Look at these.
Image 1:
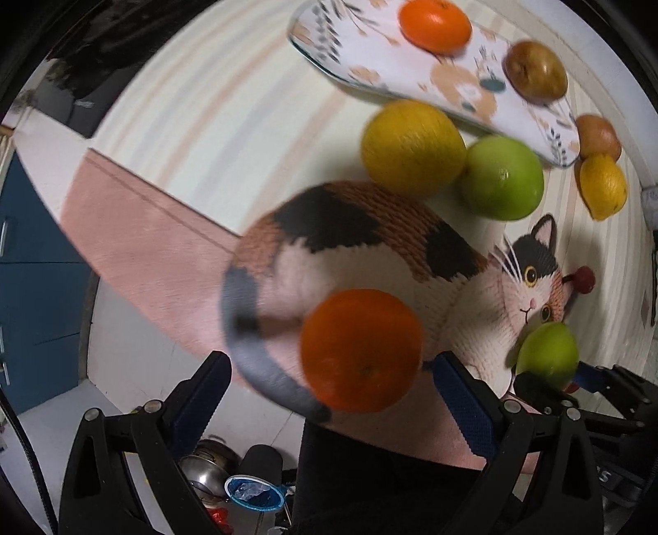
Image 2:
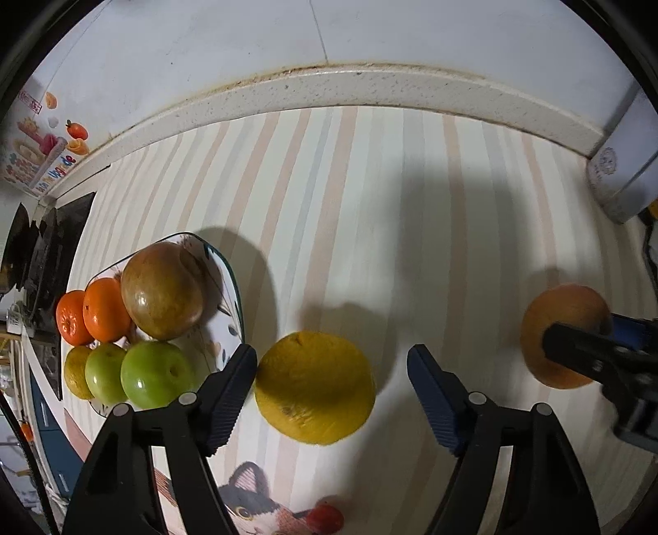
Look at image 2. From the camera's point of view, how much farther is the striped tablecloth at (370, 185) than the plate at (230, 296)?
My estimate is 0.027 m.
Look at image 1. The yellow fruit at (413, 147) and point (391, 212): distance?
It's about 0.052 m.
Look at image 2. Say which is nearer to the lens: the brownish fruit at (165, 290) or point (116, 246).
The brownish fruit at (165, 290) sits closer.
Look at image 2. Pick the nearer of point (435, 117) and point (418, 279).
Pretty sure it's point (418, 279).
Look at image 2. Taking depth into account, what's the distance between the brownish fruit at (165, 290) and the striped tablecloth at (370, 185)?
~0.158 m
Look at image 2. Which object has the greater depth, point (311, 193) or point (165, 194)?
Point (165, 194) is farther.
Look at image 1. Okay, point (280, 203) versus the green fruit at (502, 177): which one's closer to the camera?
The green fruit at (502, 177), by the look of it.
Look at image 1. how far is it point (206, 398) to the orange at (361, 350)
0.065 m or so.
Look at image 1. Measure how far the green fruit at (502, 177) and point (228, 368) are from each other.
My estimate is 0.164 m.
